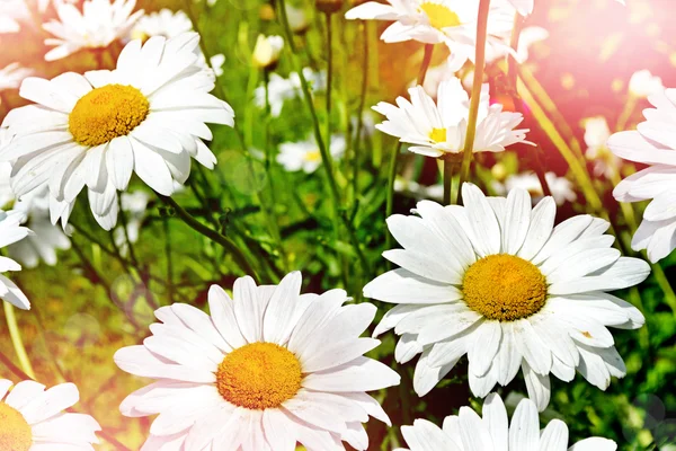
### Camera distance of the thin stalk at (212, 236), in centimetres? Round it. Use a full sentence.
The z-distance from the camera to the thin stalk at (212, 236) is 32 centimetres.

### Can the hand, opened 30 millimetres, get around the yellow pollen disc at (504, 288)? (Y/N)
Y.

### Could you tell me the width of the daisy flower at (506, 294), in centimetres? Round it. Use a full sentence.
Side to side, the width of the daisy flower at (506, 294) is about 6 centimetres.

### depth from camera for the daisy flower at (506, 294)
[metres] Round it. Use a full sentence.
Relative to the camera, the daisy flower at (506, 294) sits at a depth of 0.29 metres.

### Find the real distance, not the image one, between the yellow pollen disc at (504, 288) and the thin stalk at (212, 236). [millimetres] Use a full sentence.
The segment joining the yellow pollen disc at (504, 288) and the thin stalk at (212, 236) has a length of 79 millimetres.

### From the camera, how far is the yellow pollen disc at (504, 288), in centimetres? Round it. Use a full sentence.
The yellow pollen disc at (504, 288) appears at a camera distance of 29 centimetres.

